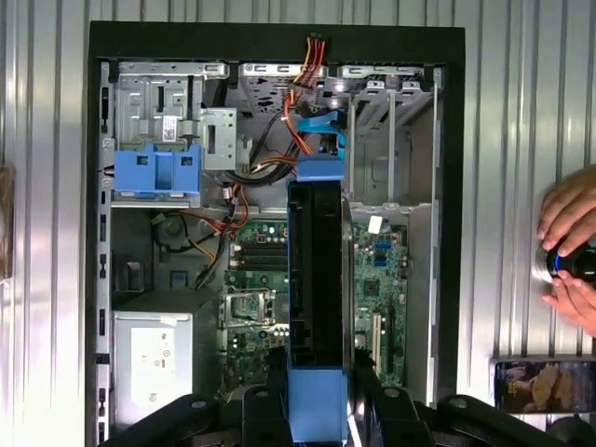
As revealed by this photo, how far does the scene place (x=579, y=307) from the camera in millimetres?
484

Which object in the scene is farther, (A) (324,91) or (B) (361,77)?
(A) (324,91)

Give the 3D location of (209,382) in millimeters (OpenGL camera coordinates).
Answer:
(-107, -185, -440)

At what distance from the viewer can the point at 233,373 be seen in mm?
505

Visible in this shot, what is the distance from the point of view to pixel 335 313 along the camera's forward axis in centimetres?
13.2

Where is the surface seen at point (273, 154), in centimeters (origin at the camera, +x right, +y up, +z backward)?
(-3.4, 10.2, -51.1)

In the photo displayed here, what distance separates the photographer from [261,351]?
0.50m

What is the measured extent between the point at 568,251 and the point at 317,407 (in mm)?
502

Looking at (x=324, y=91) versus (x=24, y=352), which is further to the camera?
(x=24, y=352)

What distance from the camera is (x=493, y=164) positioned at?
0.52 metres

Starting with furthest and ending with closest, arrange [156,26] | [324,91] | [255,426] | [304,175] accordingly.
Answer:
1. [324,91]
2. [156,26]
3. [304,175]
4. [255,426]

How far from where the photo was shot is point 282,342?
0.50 m

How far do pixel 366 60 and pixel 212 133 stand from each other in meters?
0.16

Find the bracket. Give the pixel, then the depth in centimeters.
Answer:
(155,172), 34.9 centimeters

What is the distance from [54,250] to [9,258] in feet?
0.21

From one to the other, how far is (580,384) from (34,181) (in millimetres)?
831

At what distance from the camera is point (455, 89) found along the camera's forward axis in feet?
1.14

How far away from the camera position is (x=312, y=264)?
0.14 metres
